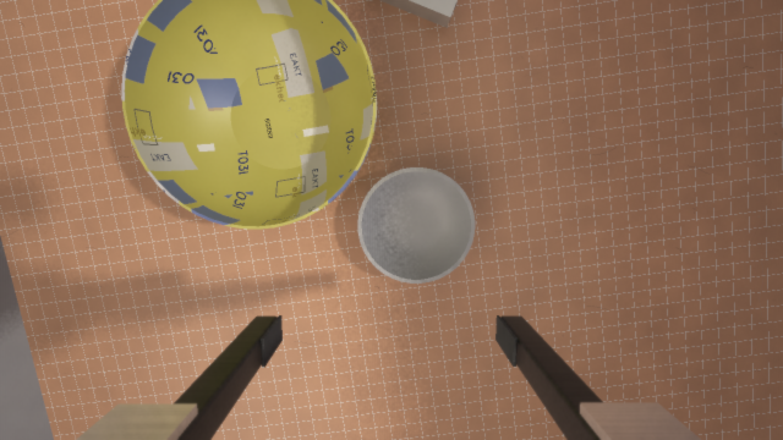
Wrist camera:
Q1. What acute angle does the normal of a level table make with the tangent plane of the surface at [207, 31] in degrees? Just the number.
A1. 33

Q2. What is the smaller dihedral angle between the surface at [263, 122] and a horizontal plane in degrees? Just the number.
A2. 0

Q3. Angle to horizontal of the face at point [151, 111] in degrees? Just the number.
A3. 76

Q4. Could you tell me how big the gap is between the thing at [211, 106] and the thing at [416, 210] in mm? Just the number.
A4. 19

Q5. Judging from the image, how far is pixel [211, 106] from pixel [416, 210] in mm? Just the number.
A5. 179

